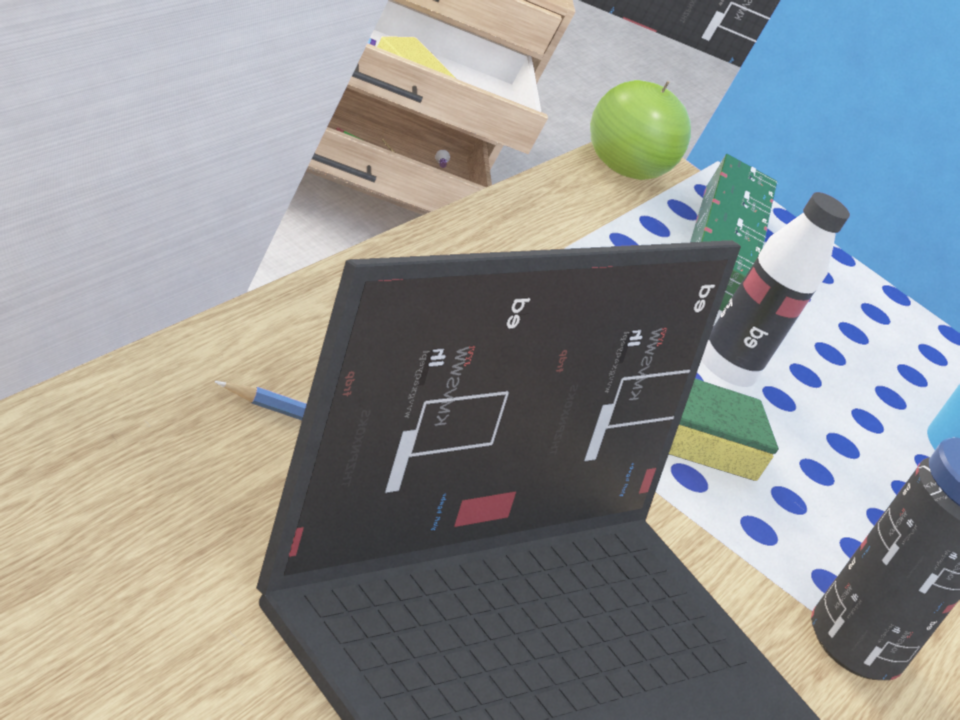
**Which has more distance from the camera: the sponge at <725, 432> or the surface at <369, 692>? Answer in JSON.**
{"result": "sponge at <725, 432>"}

**Which has more distance from the camera: the bottle at <774, 293> or the laptop at <507, 495>? Answer in JSON.**
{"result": "bottle"}

**Which has more distance from the camera: the surface at <691, 435> or the surface at <915, 163>? Answer in JSON.**
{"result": "surface at <915, 163>"}

**Which has more distance from the camera: the surface at <777, 162> or the surface at <682, 293>? Answer in JSON.**
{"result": "surface at <777, 162>"}

**the depth at the surface at <513, 537>? Measure in cm. Answer in JSON.**
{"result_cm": 121}

**So is the surface at <571, 606> further from the camera than 50 cm, would you say? Answer in JSON.**
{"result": true}

